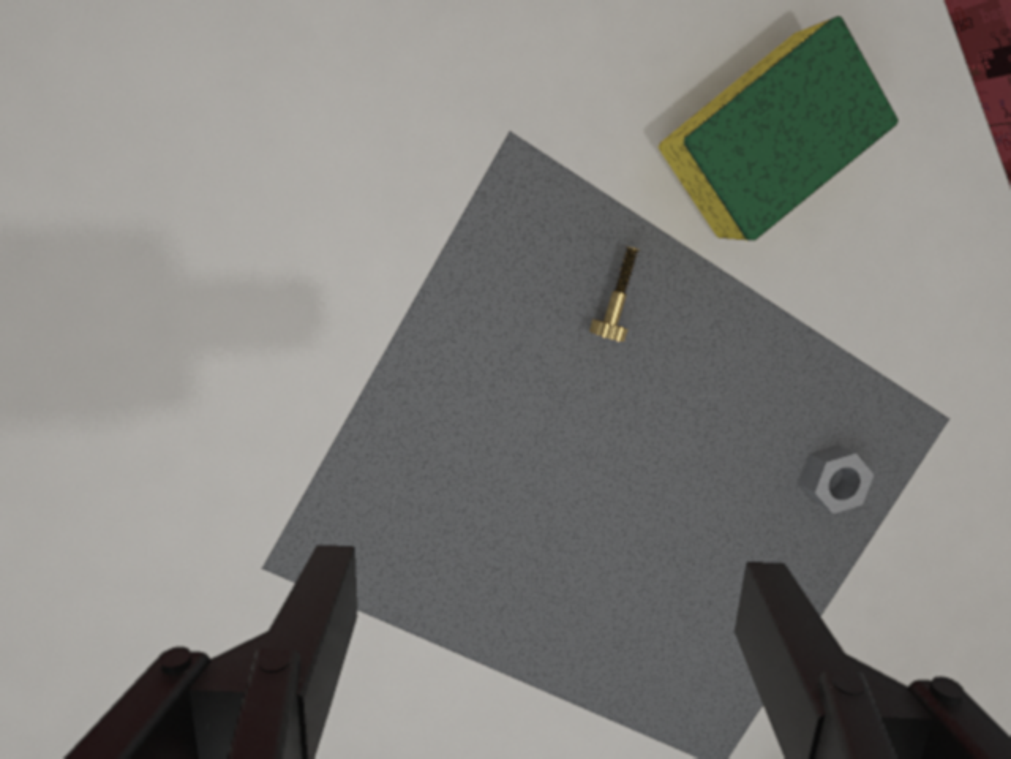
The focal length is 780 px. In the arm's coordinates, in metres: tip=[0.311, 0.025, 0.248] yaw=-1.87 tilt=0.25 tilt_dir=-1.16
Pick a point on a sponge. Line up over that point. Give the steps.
Sponge: at (779, 132)
Where the gripper would land: (432, 356)
Gap right in the picture ≈ 0.159 m
Gap up in the picture ≈ 0.115 m
Picture right, in the arm's axes = (cos(yaw), sin(yaw)) = (cos(-1.87), sin(-1.87)) = (-0.295, -0.956)
Picture up, in the arm's axes = (-sin(yaw), cos(yaw)) = (0.956, -0.295)
Move = gap right * picture right + gap up * picture up = 0.159 * (-0.295, -0.956) + 0.115 * (0.956, -0.295) = (0.063, -0.186) m
Target = tip + move = (0.311, 0.025) + (0.063, -0.186) = (0.374, -0.161) m
Distance to move = sqrt(0.063^2 + (-0.186)^2) = 0.196 m
Lined up before moving (within 0.02 m)? 0.196 >= 0.02, so no
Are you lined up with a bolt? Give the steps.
Bolt: at (616, 302)
Where the gripper would land: (432, 356)
Gap right in the picture ≈ 0.093 m
Gap up in the picture ≈ 0.031 m
Picture right, in the arm's axes = (cos(yaw), sin(yaw)) = (cos(-1.87), sin(-1.87)) = (-0.295, -0.956)
Picture up, in the arm's axes = (-sin(yaw), cos(yaw)) = (0.956, -0.295)
Move = gap right * picture right + gap up * picture up = 0.093 * (-0.295, -0.956) + 0.031 * (0.956, -0.295) = (0.002, -0.098) m
Target = tip + move = (0.311, 0.025) + (0.002, -0.098) = (0.313, -0.073) m
Distance to move = sqrt(0.002^2 + (-0.098)^2) = 0.098 m
Lined up (within 0.02 m)? 0.098 >= 0.02, so no
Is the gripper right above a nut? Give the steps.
Nut: at (847, 486)
Where the gripper would land: (432, 356)
Gap right in the picture ≈ 0.243 m
Gap up in the picture ≈ -0.076 m
Picture right, in the arm's axes = (cos(yaw), sin(yaw)) = (cos(-1.87), sin(-1.87)) = (-0.295, -0.956)
Picture up, in the arm's axes = (-sin(yaw), cos(yaw)) = (0.956, -0.295)
Move = gap right * picture right + gap up * picture up = 0.243 * (-0.295, -0.956) + (-0.076) * (0.956, -0.295) = (-0.144, -0.210) m
Target = tip + move = (0.311, 0.025) + (-0.144, -0.210) = (0.167, -0.185) m
Distance to move = sqrt((-0.144)^2 + (-0.210)^2) = 0.255 m
Lined up (within 0.02 m)? 0.255 >= 0.02, so no
